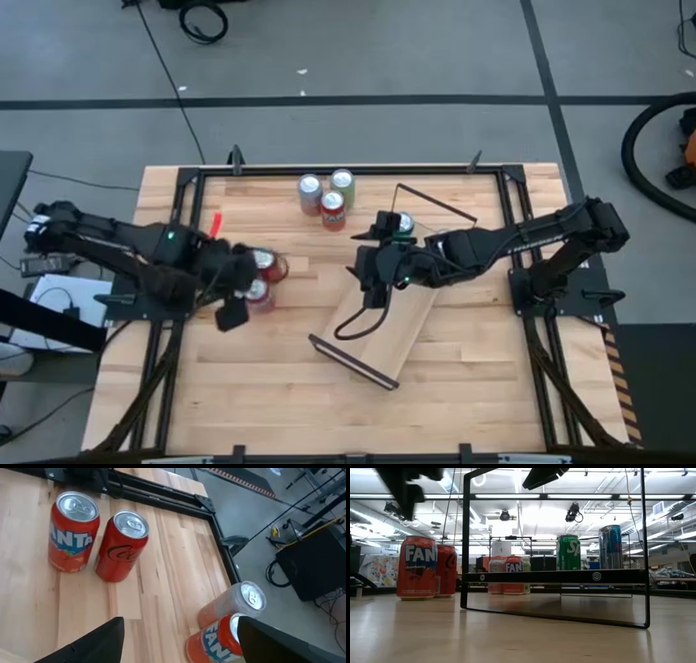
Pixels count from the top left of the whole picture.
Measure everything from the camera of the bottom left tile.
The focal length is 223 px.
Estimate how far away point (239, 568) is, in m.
2.036
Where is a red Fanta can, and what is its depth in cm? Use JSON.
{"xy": [218, 642], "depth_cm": 31.9}
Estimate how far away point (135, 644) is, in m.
0.364
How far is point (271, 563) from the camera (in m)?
2.166
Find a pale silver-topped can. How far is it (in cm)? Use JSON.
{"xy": [236, 604], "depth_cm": 36.0}
